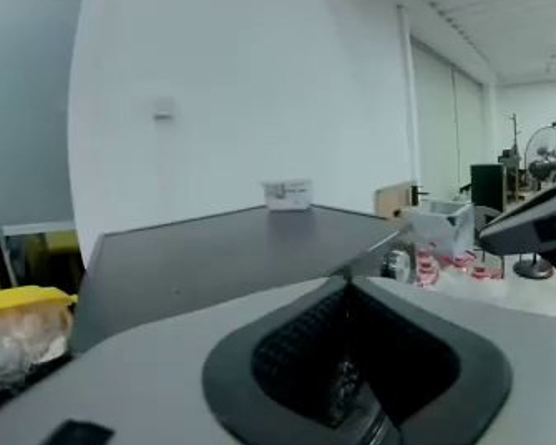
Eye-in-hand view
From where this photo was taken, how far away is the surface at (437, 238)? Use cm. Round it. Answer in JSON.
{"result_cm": 158}
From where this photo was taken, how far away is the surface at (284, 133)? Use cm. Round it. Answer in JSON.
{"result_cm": 128}
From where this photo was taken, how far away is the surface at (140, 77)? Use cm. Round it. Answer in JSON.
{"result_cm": 89}
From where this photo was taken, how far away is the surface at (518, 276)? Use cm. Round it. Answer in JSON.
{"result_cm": 169}
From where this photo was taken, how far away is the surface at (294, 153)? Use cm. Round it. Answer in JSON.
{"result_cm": 134}
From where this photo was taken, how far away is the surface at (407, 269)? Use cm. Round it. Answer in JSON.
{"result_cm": 45}
